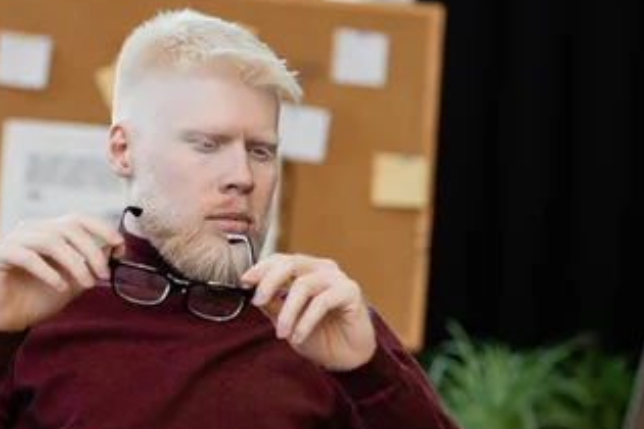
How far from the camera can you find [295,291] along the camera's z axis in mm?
1562

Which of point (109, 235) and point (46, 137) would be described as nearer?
point (109, 235)

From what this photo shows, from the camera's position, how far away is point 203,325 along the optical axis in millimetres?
2024

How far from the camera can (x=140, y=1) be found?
3.62m

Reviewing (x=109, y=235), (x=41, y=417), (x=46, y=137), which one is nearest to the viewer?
(x=109, y=235)

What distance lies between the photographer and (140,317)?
6.58ft

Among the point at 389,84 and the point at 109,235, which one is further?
the point at 389,84

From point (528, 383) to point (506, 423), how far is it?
0.11 metres

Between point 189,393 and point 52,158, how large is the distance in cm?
170

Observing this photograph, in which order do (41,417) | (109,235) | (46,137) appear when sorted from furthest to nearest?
1. (46,137)
2. (41,417)
3. (109,235)

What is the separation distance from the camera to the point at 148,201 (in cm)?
206

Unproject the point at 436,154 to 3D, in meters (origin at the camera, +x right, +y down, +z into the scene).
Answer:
(0.27, -0.14, 4.31)

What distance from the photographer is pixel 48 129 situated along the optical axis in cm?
357

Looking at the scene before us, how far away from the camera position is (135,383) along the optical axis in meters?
1.94

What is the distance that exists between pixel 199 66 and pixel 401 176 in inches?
69.8

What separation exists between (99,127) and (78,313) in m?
1.66

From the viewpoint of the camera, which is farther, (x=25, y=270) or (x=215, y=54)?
(x=215, y=54)

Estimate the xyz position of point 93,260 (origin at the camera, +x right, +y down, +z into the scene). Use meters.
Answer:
(-0.19, 0.04, 1.52)

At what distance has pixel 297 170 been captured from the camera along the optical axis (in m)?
3.73

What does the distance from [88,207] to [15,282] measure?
1.99 m

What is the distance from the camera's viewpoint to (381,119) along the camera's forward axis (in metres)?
3.81

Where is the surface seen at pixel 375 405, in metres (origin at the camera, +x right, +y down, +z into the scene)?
(0.05, 0.19, 1.78)

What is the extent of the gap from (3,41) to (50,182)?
29 centimetres
